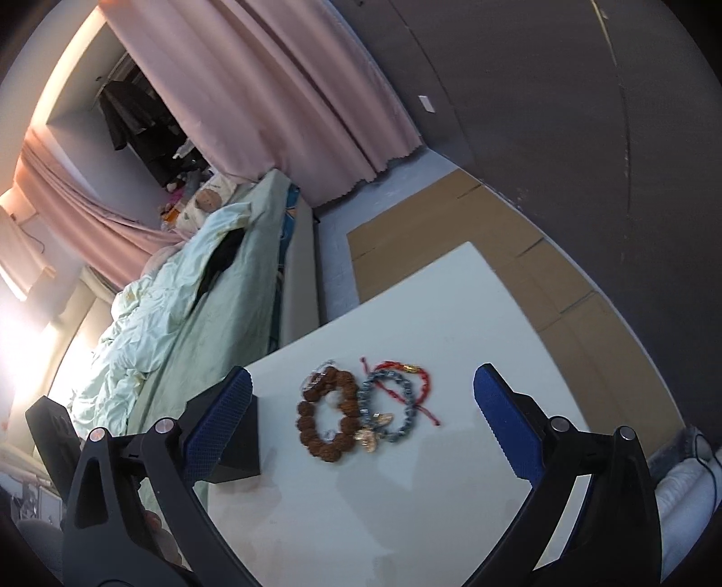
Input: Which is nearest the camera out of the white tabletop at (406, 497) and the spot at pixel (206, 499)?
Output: The white tabletop at (406, 497)
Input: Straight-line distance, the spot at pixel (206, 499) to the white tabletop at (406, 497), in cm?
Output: Approximately 31.3 cm
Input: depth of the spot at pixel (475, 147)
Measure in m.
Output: Approximately 0.915 m
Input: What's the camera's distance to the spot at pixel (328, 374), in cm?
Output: Approximately 28.5 cm
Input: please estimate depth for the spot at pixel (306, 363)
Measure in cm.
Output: Approximately 34.2 cm
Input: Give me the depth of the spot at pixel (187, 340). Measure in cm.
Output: Approximately 63.6 cm
